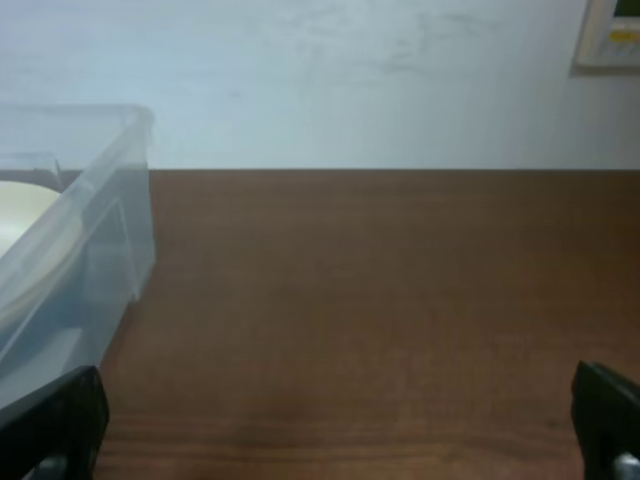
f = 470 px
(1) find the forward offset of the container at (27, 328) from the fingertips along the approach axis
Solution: 11.4 centimeters
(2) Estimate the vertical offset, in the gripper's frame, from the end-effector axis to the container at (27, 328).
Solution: down: 7.3 centimeters
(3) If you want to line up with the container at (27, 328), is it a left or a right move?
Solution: left
